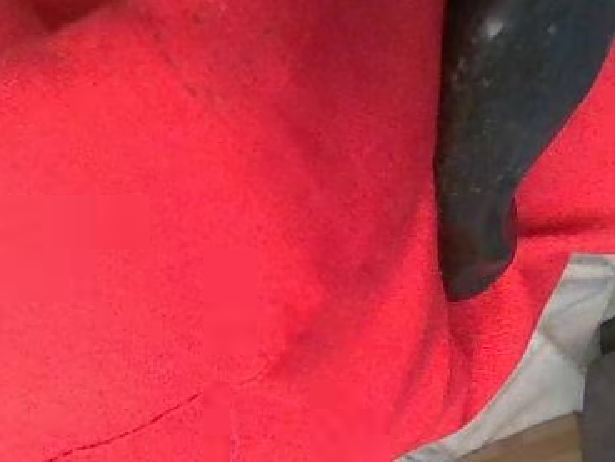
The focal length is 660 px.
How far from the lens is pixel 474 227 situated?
7.3cm

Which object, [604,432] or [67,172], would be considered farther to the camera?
[604,432]

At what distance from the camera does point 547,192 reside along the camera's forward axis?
10.2cm

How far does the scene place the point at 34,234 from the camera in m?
0.058

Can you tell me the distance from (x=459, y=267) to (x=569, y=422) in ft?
3.499

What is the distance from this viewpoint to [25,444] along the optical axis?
0.071m

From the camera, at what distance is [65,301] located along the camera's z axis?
60 millimetres

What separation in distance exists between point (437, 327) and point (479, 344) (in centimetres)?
2.9

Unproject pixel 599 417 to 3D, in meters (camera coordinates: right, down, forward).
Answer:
(0.366, 0.234, 0.800)

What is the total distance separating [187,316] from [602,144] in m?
0.070

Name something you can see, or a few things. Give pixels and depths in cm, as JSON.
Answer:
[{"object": "red cloth", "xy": [109, 241], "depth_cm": 5.7}]

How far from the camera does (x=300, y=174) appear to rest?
0.055 meters

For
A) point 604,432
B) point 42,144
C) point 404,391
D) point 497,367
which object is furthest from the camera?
point 604,432

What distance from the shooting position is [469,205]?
0.069m

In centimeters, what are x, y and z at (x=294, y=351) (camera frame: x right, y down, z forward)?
(-0.1, 1.2, 6.4)

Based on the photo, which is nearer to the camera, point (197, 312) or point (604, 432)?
point (197, 312)

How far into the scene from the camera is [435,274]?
0.072m
